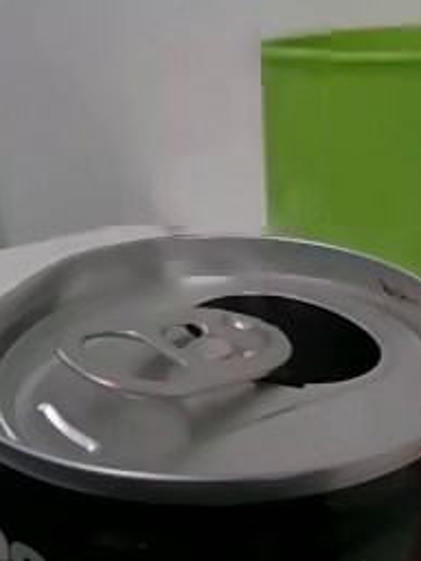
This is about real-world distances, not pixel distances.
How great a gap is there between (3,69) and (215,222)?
576 mm

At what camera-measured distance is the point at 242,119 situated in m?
0.76

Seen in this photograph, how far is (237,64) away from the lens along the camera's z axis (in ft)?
2.43

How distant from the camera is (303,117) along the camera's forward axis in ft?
1.26

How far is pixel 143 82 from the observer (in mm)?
898

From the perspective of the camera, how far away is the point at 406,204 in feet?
1.22

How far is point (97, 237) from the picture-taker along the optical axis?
911 millimetres

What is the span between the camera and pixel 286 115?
39.6 cm

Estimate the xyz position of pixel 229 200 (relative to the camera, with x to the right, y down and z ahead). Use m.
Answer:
(0.018, -0.074, 0.811)

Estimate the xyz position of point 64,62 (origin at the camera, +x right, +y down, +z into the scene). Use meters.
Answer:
(-0.178, -0.266, 1.063)

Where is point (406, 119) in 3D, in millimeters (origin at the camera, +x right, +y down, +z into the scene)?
(81, -66, 357)

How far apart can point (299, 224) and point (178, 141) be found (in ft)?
1.54

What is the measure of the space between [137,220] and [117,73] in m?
0.17

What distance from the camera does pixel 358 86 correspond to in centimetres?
36.0

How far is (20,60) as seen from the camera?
46.81 inches
